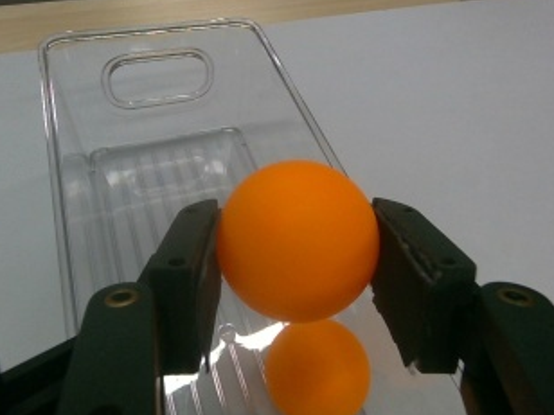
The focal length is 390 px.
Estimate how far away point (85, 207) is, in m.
0.208
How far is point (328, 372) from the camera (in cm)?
14.5
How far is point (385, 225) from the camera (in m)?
0.082
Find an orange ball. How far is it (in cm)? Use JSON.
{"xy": [297, 230], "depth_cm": 7.1}
